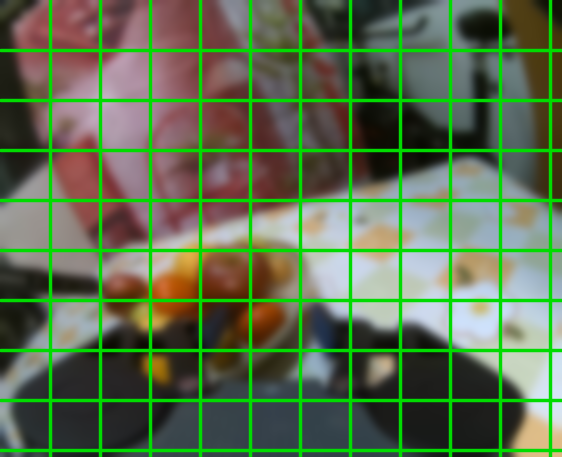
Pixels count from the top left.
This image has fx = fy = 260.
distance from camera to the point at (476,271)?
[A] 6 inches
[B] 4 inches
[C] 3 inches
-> [A] 6 inches
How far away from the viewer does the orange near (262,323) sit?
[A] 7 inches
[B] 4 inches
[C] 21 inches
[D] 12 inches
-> [A] 7 inches
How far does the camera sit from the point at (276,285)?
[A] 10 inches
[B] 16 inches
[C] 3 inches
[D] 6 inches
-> [A] 10 inches
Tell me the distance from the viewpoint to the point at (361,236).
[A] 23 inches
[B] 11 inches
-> [B] 11 inches
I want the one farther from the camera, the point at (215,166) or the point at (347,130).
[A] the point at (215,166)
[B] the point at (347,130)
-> [B] the point at (347,130)
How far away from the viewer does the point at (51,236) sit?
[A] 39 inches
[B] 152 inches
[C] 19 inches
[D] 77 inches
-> [A] 39 inches
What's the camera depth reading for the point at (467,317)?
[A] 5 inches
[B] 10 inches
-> [A] 5 inches
